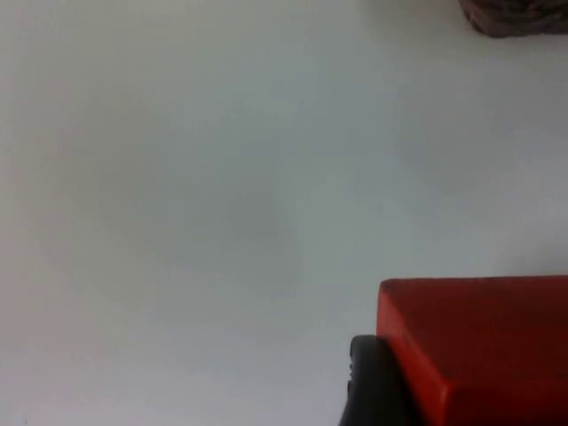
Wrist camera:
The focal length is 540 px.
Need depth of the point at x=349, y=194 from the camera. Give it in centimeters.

about 28.6 centimeters

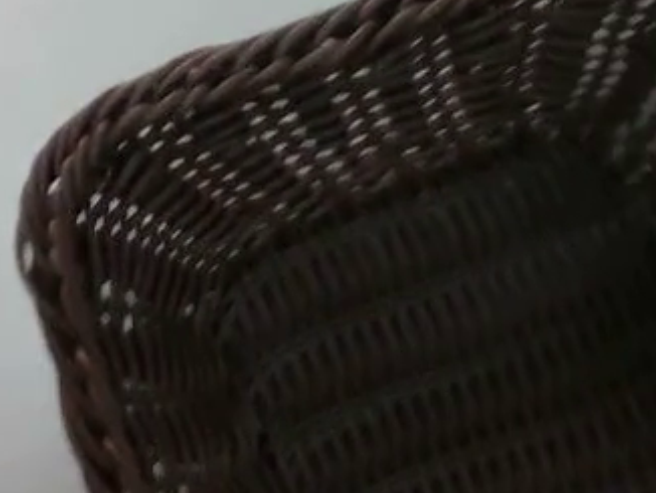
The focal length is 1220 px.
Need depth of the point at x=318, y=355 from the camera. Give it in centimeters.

about 35.1 centimeters

